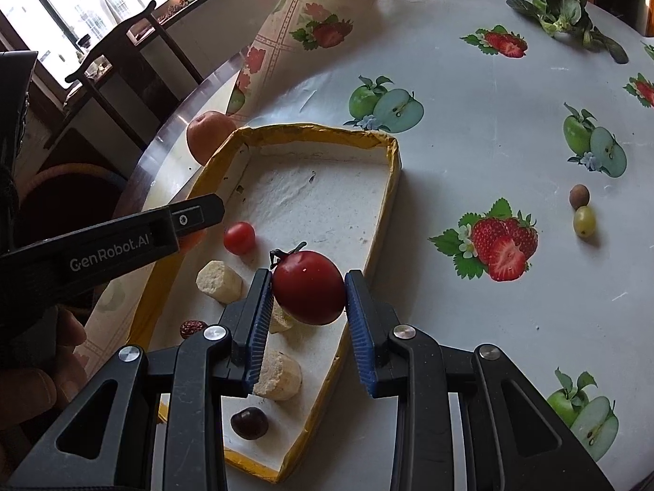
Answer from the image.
Estimate how far from the lens the dark round fruit @ (248, 424) is. (in inches) Return JSON.
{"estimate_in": 6.5}
Looking at this photo, is the red tomato @ (309, 287) or the fruit-print tablecloth @ (465, 170) farther from where the picture was taken? Return JSON.
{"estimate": "fruit-print tablecloth"}
How far does the small cherry tomato @ (239, 237) lie from the point of view of this shot? (in inches) Return JSON.
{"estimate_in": 10.4}
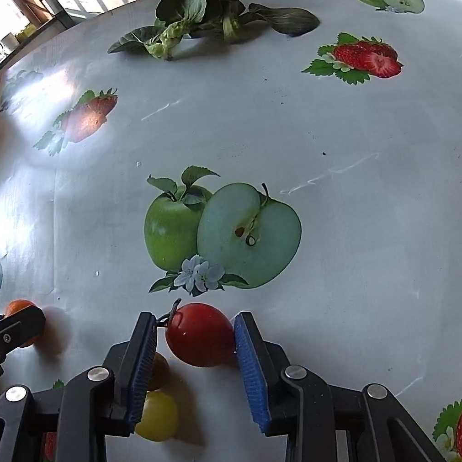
Estimate how far from the lens the red tomato @ (199, 335) is. (in inches) Return JSON.
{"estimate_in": 4.4}
How far does the small brown fruit @ (160, 371) lie from the point of view of this shot? (in inches) Return JSON.
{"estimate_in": 5.2}
